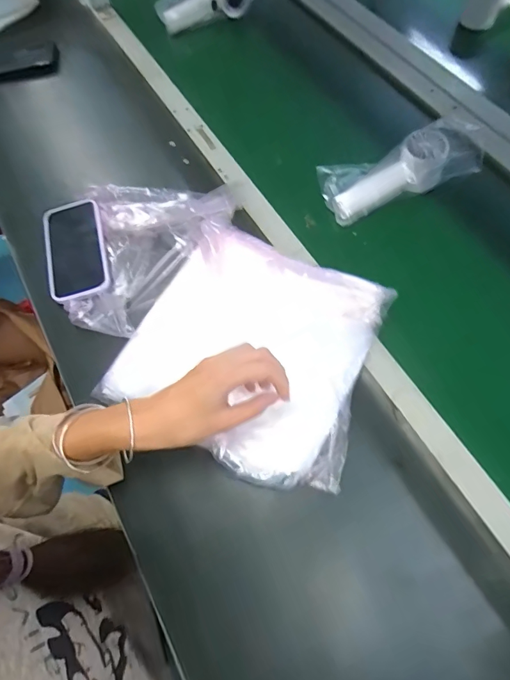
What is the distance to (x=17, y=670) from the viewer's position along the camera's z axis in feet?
0.77

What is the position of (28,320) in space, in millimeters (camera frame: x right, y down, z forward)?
(-567, -49, 1044)

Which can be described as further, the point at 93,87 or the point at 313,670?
the point at 93,87

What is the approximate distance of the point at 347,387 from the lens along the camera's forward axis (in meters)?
0.45

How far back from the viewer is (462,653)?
39.6cm

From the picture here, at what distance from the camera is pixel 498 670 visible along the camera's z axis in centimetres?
37.9

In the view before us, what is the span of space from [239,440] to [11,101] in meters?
0.76

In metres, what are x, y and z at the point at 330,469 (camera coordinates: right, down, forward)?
(0.076, 0.129, 0.423)

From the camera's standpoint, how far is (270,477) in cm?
41.2

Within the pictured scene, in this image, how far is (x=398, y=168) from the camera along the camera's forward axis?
1.754ft

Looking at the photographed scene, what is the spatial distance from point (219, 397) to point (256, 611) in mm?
275

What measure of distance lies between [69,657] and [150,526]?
0.22 metres

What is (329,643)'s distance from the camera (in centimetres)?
44.3

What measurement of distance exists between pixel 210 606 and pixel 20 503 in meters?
0.24

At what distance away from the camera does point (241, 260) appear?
19.85 inches

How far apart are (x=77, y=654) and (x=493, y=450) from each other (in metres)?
0.46

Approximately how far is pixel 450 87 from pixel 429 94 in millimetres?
31

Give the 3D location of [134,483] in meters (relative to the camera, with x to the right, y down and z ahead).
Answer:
(-0.144, 0.169, 0.501)

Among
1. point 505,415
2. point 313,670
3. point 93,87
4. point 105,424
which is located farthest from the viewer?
point 93,87

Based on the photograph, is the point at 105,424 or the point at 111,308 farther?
the point at 111,308

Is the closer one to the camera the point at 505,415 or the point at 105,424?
the point at 105,424

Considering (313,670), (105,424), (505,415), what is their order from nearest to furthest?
(105,424) < (313,670) < (505,415)

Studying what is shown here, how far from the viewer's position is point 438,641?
0.41 metres
